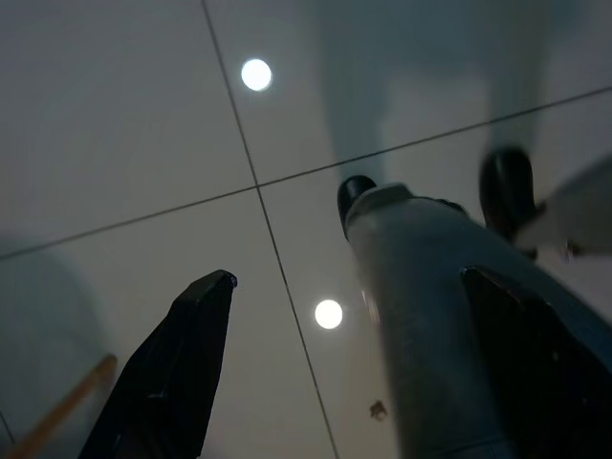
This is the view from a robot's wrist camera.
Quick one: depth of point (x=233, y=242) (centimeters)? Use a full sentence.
Point (x=233, y=242) lies at roughly 60.3 centimeters from the camera.
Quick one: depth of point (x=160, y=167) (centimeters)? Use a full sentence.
Point (x=160, y=167) lies at roughly 58.3 centimeters from the camera.
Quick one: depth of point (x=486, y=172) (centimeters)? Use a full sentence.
Point (x=486, y=172) lies at roughly 58.1 centimeters from the camera.
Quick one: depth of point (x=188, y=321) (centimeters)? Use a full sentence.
Point (x=188, y=321) lies at roughly 8.0 centimeters from the camera.
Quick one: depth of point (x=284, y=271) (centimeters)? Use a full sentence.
Point (x=284, y=271) lies at roughly 61.3 centimeters from the camera.
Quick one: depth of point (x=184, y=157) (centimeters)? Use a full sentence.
Point (x=184, y=157) lies at roughly 58.2 centimeters from the camera.
